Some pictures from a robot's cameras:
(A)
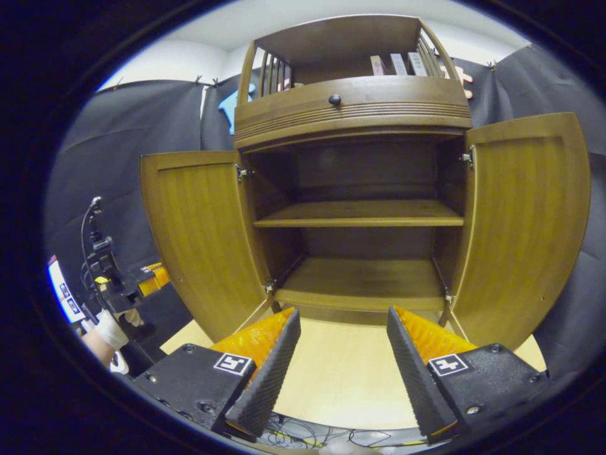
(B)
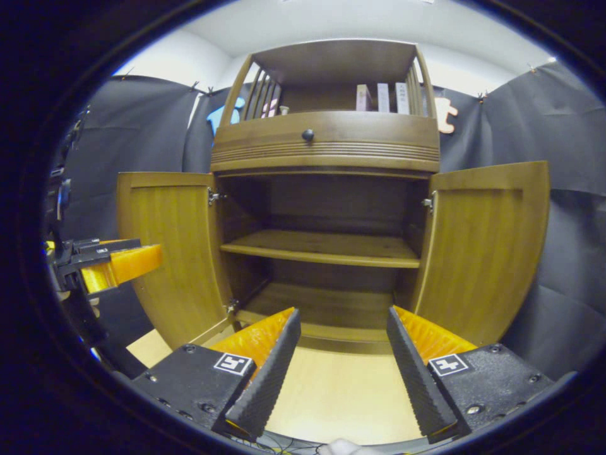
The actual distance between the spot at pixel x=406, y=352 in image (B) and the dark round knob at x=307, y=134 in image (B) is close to 44 centimeters.
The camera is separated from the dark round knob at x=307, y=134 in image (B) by 40 centimeters.
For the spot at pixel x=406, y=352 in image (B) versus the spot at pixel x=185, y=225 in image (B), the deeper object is the spot at pixel x=185, y=225 in image (B).
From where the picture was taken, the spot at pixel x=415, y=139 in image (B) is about 34 centimeters away.
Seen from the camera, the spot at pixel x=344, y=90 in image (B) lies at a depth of 71 centimeters.
